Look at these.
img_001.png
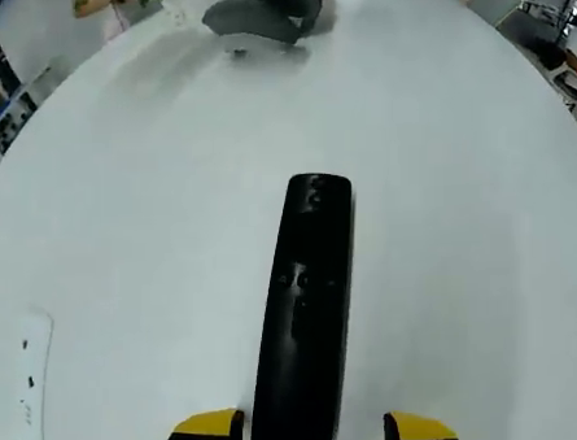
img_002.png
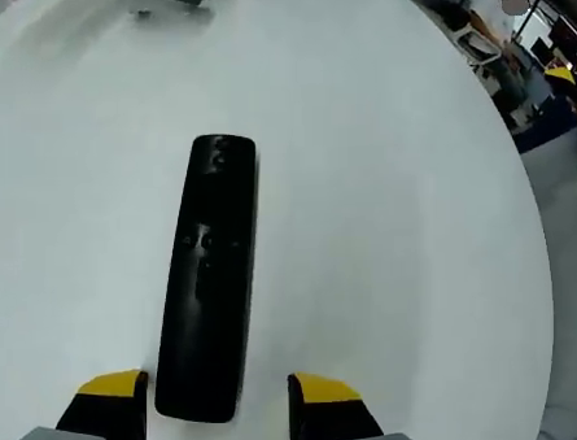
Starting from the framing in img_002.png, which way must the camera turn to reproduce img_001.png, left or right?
left
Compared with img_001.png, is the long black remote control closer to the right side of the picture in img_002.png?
no
